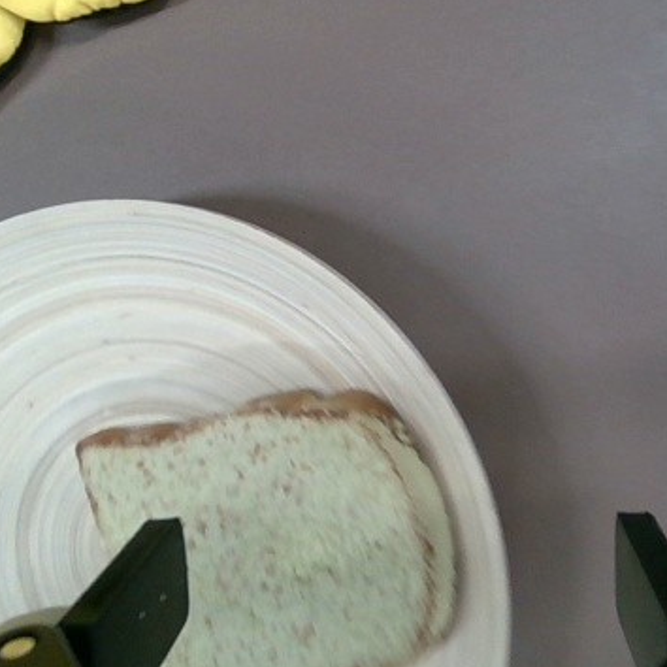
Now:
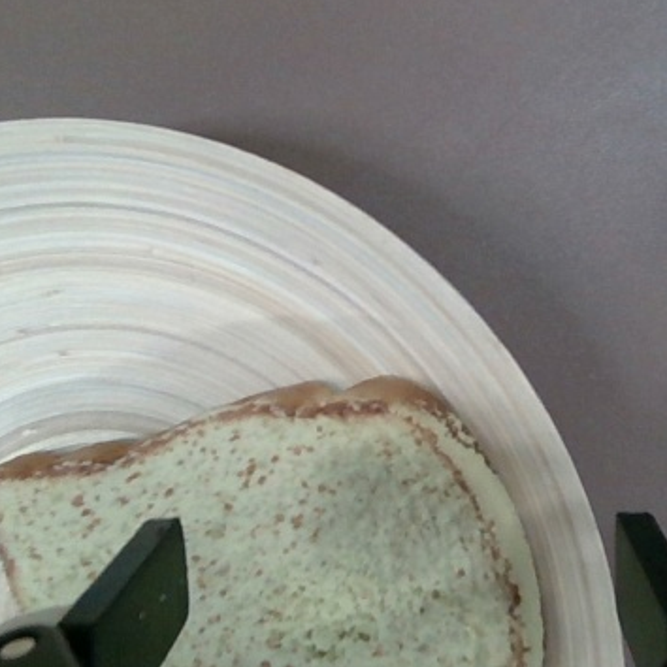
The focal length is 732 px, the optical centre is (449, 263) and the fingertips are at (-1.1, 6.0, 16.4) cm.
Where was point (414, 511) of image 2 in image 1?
[364, 487]
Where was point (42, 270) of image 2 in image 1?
[118, 300]
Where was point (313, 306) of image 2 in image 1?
[304, 336]
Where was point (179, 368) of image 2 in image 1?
[212, 373]
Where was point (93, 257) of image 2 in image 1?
[153, 293]
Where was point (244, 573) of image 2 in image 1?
[251, 522]
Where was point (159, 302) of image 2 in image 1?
[199, 326]
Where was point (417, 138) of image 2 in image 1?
[394, 205]
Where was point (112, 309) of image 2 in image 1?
[166, 330]
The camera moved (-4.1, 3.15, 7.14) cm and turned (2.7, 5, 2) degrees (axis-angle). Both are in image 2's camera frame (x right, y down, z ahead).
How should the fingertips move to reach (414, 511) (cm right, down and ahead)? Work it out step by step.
Same point in image 1: (364, 487)
Lens distortion: small
Corrected for the turn = (364, 487) rotated by (-2.7, -5, -2) degrees = (305, 533)
Shift in x = 305 - 414 = -109 px
Pixels from centre = 305 - 449 = -144 px
Depth = (focal length · move right - pixels from centre · move ahead) / shift = (732 · (-4.1) - (-144) · 7.14) / (-109) = (-3001.2 - (-1028.16)) / (-109) = -1973.04 / (-109) = 18.1 cm
Right of the camera = (x - centre x) · depth / focal length = (414 - 449) · 18.1 / 732 = -0.9 cm
Down from the camera = (y - centre y) · depth / focal length = (511 - 263) · 18.1 / 732 = 6.1 cm
From the fingertips = (right, down, depth) - fingertips = (-0.9, 6.1, 18.1) - (-1.1, 6.0, 16.4) = (0.2, 0.1, 1.7) cm
Between the fingers? no
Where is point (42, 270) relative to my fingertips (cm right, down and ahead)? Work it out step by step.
Same point in image 1: (118, 300)
Lens distortion: small
Corrected for the turn = (118, 300) rotated by (-2.7, -5, -2) degrees = (38, 350)
Shift in y = 350 - 270 = 80 px
Pixels from centre = 350 - 263 = 87 px
Depth = (focal length · move down - pixels from centre · move ahead) / shift = (732 · 3.15 - 87 · 7.14) / 80 = (2305.8 - 621.18) / 80 = 1684.62 / 80 = 21.1 cm
Right of the camera ≈ -11.9 cm
Down from the camera ≈ 0.2 cm
From the fingertips = (right, down, depth) - fingertips = (-11.9, 0.2, 21.1) - (-1.1, 6.0, 16.4) = (-10.8, -5.8, 4.7) cm
Between the fingers? no
